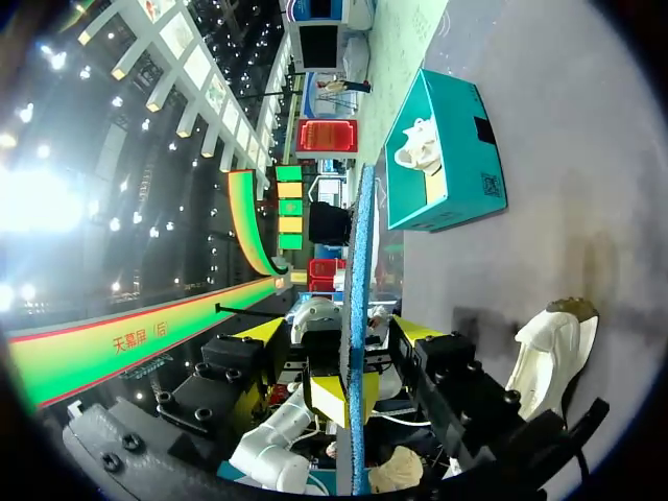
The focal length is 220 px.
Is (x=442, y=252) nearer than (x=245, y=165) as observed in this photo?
Yes

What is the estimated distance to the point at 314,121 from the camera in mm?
7310

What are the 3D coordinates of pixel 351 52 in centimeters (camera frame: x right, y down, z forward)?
(33.9, -509.4, 441.1)

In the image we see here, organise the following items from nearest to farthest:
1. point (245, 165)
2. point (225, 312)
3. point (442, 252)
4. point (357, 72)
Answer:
point (442, 252)
point (357, 72)
point (225, 312)
point (245, 165)

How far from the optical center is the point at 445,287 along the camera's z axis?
0.55 meters

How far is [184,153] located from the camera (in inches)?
201.18

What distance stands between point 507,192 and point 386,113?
444.5 centimetres

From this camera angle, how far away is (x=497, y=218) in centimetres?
34.5

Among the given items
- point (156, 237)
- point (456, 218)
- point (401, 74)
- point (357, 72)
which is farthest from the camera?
point (357, 72)

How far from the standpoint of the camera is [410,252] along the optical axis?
852 millimetres

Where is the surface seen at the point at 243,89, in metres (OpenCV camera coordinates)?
(-3.736, -5.932, 6.630)

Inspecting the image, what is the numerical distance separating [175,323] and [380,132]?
721.0 cm

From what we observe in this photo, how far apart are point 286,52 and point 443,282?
1134.7cm

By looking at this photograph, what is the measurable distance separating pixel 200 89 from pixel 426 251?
7801 mm

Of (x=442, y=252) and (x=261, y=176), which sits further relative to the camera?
(x=261, y=176)

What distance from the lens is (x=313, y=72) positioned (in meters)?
6.52

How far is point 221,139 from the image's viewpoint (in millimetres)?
6684

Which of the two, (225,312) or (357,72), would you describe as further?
(225,312)

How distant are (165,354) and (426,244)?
23.328 ft

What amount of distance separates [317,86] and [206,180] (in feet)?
17.33

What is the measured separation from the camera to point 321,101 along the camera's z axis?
7063 mm

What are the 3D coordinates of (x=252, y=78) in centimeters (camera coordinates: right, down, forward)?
(-357.8, -665.8, 683.0)

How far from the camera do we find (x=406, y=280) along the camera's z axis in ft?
2.92
